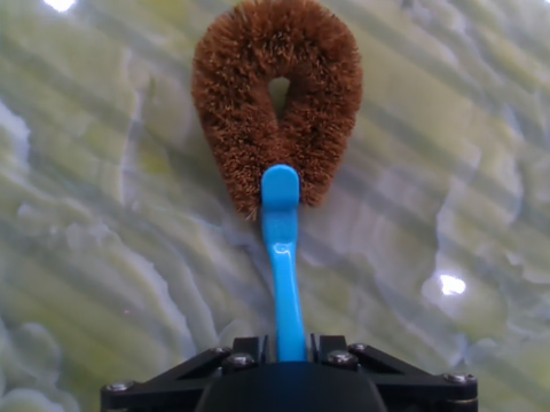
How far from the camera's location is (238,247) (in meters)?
0.276

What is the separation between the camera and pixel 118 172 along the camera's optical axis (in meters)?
0.277

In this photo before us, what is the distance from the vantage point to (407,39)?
0.281 meters

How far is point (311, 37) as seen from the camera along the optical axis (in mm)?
229

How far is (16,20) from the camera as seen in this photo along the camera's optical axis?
28.0cm

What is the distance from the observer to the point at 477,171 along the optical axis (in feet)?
0.914

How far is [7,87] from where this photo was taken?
0.279m

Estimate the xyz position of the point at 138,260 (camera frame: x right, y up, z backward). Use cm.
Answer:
(-7.1, -2.8, -27.5)

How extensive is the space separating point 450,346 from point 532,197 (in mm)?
93

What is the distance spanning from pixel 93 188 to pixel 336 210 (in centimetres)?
12.8

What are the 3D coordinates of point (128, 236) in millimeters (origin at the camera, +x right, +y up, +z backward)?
(-76, -16, -276)

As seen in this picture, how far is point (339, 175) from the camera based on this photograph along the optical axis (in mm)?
278

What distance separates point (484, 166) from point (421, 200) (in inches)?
1.57

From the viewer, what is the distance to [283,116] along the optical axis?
24.9 cm

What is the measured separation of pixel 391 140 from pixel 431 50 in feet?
0.179

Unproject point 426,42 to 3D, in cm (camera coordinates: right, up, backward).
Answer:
(8.4, 9.0, -28.1)

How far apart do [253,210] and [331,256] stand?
5.5 cm

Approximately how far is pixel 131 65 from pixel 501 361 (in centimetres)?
25.3
